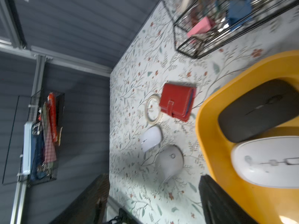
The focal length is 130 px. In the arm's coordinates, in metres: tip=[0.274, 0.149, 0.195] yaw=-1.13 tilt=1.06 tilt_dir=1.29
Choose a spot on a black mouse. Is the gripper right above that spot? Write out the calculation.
Black mouse: at (261, 109)
Going straight down, the gripper lands at: (239, 156)
Offset right in the picture ≈ 0.029 m
Offset up in the picture ≈ 0.065 m
Picture right, in the arm's axes = (cos(yaw), sin(yaw)) = (cos(-1.13), sin(-1.13)) = (0.427, -0.904)
Picture up, in the arm's axes = (-sin(yaw), cos(yaw)) = (0.904, 0.427)
Move = offset right × picture right + offset up × picture up = 0.029 × (0.427, -0.904) + 0.065 × (0.904, 0.427) = (0.071, 0.002) m
Goal = tip + move = (0.274, 0.149) + (0.071, 0.002) = (0.345, 0.151) m
Distance to move = √(0.071² + 0.002²) = 0.071 m
Lined up (within 0.02 m)? 0.071 ≥ 0.02, so no
